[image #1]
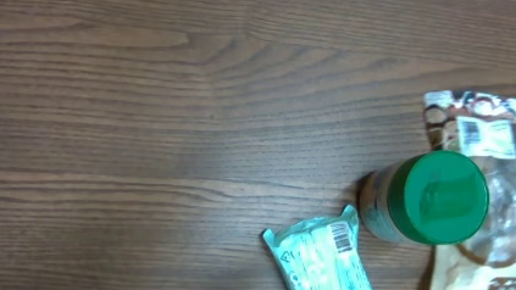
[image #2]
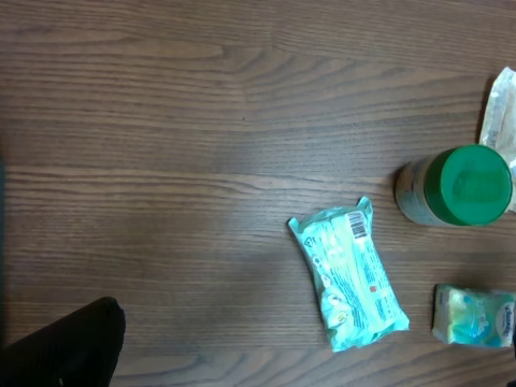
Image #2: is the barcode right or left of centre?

right

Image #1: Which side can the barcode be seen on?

right

